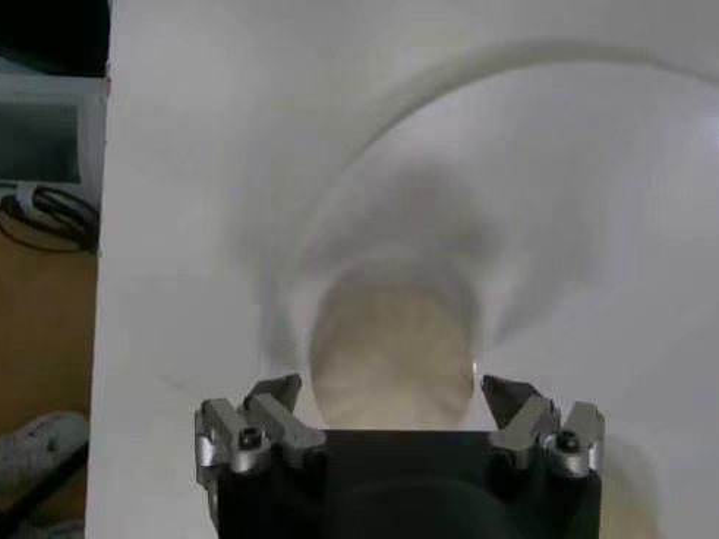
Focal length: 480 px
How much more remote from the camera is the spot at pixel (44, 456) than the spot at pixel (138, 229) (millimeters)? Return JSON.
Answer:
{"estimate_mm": 701}
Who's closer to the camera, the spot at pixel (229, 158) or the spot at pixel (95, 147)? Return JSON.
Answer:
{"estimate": "spot at pixel (229, 158)"}
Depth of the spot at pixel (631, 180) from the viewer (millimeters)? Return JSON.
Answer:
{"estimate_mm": 241}
